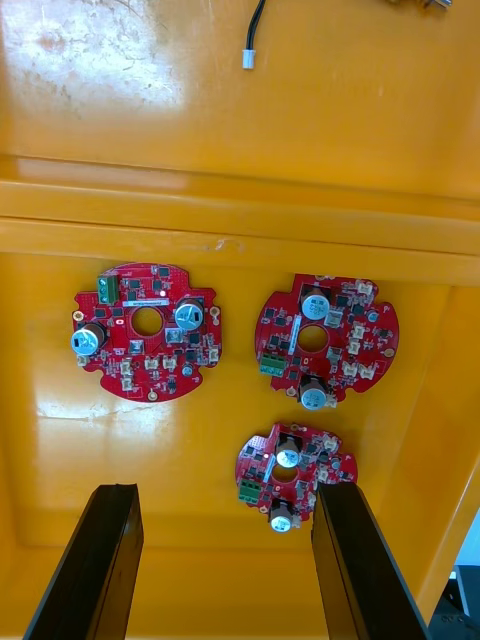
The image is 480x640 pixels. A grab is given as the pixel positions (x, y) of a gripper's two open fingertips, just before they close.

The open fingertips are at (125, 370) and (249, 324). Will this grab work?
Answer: No

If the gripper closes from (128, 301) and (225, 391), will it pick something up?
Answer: No

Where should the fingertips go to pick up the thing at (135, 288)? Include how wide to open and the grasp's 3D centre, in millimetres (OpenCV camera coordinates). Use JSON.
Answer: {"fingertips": [[164, 404], [196, 285]], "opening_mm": 90, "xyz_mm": [-33, 25, 255]}

